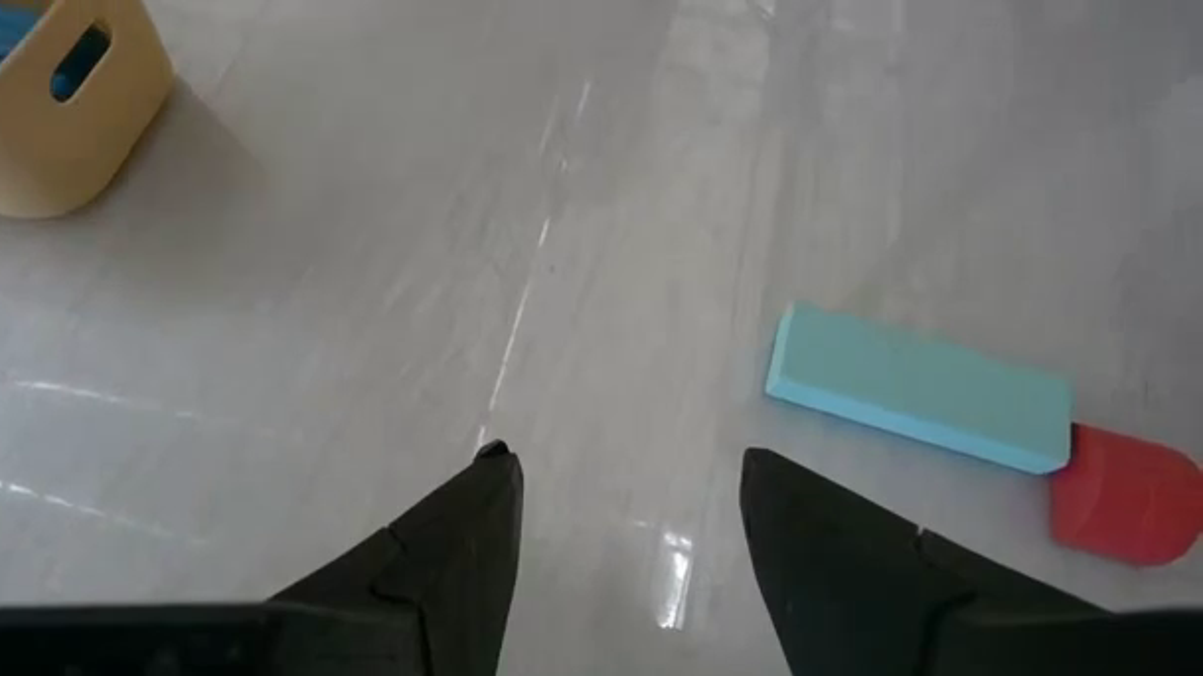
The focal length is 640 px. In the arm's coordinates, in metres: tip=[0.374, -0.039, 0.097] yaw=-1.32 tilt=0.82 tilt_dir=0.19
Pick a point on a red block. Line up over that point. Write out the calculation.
Red block: pixel (1126, 491)
Where the gripper would land: (593, 562)
Gap right in the image ≈ 0.153 m
Gap up in the image ≈ 0.017 m
Image right, in the arm's axes = (cos(yaw), sin(yaw)) = (cos(-1.32), sin(-1.32)) = (0.248, -0.969)
Image up, in the arm's axes = (-sin(yaw), cos(yaw)) = (0.969, 0.248)
Move = gap right × image right + gap up × image up = 0.153 × (0.248, -0.969) + 0.017 × (0.969, 0.248) = (0.054, -0.144) m
Goal = tip + move = (0.374, -0.039) + (0.054, -0.144) = (0.428, -0.183) m
Length of the move = √(0.054² + (-0.144)²) = 0.154 m
Lined up to begin with (within 0.02 m)? 0.154 ≥ 0.02, so no
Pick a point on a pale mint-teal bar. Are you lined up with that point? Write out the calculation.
Pale mint-teal bar: pixel (858, 368)
Where the gripper would land: (593, 562)
Gap right in the image ≈ 0.082 m
Gap up in the image ≈ 0.055 m
Image right, in the arm's axes = (cos(yaw), sin(yaw)) = (cos(-1.32), sin(-1.32)) = (0.248, -0.969)
Image up, in the arm's axes = (-sin(yaw), cos(yaw)) = (0.969, 0.248)
Move = gap right × image right + gap up × image up = 0.082 × (0.248, -0.969) + 0.055 × (0.969, 0.248) = (0.074, -0.066) m
Goal = tip + move = (0.374, -0.039) + (0.074, -0.066) = (0.448, -0.105) m
Length of the move = √(0.074² + (-0.066)²) = 0.099 m
Lined up (within 0.02 m)? 0.099 ≥ 0.02, so no
